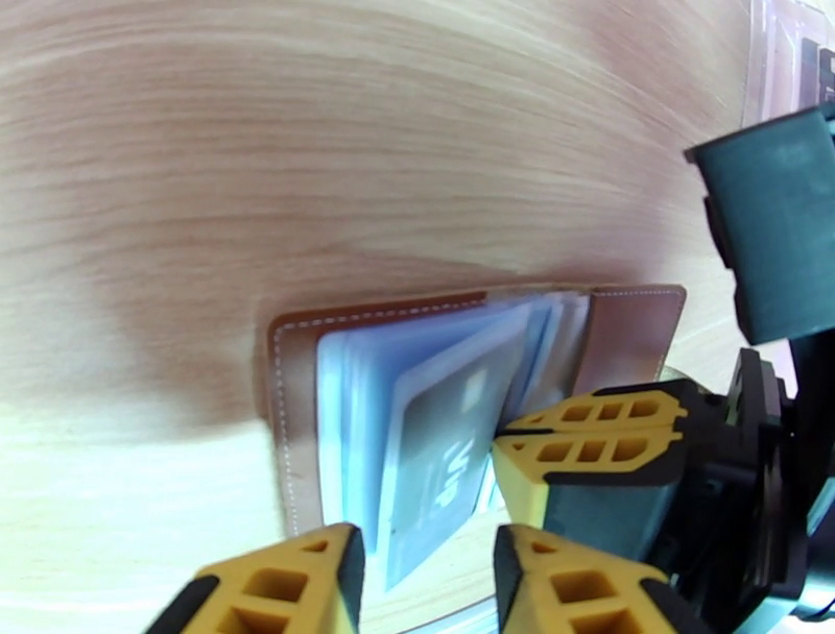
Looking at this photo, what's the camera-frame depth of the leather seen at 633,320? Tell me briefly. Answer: 0.16 m, roughly.
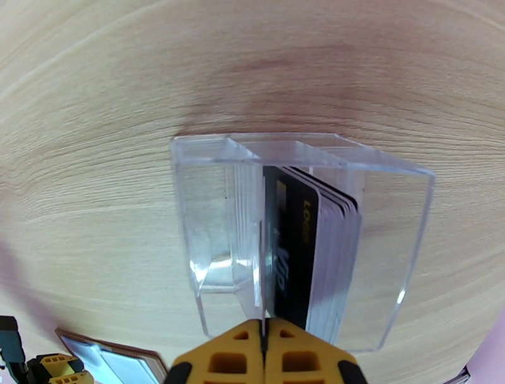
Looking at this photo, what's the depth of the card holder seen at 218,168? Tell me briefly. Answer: 0.15 m, roughly.
